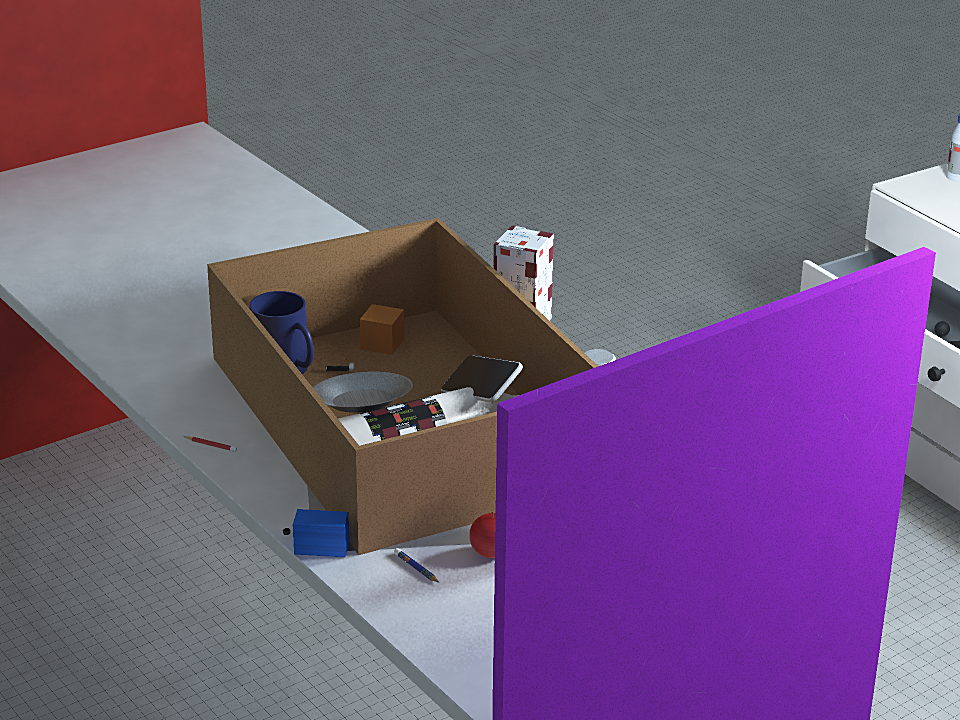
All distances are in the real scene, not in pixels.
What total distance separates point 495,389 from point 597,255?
2.085 meters

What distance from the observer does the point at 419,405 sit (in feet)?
9.182

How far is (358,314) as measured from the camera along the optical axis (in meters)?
3.171

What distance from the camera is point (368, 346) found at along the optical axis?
3.112 metres

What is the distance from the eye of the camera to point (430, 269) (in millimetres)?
3194

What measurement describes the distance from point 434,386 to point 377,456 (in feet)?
1.531

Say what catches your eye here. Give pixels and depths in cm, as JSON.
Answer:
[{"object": "block", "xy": [321, 533], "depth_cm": 260.5}, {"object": "plate", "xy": [363, 390], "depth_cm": 286.5}]

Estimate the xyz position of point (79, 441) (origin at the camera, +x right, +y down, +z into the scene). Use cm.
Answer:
(-84.5, 17.2, 405.7)

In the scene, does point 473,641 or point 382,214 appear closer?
point 473,641

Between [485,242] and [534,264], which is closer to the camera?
[534,264]

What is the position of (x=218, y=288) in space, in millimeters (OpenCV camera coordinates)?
(-405, -111, 2982)

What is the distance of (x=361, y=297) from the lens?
3.158 metres

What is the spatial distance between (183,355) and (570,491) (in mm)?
1123

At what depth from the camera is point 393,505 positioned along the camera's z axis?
2.616 m

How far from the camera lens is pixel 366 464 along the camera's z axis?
256.3cm

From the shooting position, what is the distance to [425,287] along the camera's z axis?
10.520 ft

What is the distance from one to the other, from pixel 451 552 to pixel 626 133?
305.8 cm

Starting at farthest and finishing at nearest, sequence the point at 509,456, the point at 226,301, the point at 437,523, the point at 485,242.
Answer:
the point at 485,242, the point at 226,301, the point at 437,523, the point at 509,456
